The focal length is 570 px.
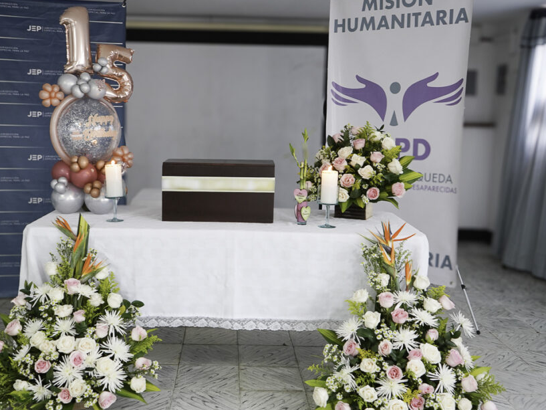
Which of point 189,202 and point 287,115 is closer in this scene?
point 189,202

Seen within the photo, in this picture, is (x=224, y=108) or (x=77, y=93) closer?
(x=77, y=93)

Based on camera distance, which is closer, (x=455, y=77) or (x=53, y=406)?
(x=53, y=406)

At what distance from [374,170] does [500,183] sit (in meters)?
3.54

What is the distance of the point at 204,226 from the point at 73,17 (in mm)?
1203

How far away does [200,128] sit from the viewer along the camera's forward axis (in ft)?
20.5

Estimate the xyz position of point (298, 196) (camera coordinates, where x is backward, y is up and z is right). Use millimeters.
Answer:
(-2759, 38, 121)

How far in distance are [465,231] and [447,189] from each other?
10.6ft

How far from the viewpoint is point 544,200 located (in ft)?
16.6

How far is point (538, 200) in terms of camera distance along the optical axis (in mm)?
5233

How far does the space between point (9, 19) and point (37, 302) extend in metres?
2.32

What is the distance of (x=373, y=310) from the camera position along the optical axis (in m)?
2.62

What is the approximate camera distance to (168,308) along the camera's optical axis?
262 cm

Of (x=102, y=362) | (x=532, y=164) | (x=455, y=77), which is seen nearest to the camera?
(x=102, y=362)

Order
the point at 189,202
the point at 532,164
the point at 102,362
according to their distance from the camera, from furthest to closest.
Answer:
the point at 532,164
the point at 189,202
the point at 102,362

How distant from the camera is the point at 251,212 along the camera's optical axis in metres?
2.75

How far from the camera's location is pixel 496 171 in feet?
21.1

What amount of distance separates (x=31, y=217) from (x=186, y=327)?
141cm

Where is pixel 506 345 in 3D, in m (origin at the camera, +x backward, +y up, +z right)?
(-3.49, -0.84, 1.40)

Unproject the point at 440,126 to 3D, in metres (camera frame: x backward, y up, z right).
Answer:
(-3.67, 0.49, 1.05)

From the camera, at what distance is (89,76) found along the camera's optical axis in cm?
279

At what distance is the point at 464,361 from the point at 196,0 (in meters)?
4.01

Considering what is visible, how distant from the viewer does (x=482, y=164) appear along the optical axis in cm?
657
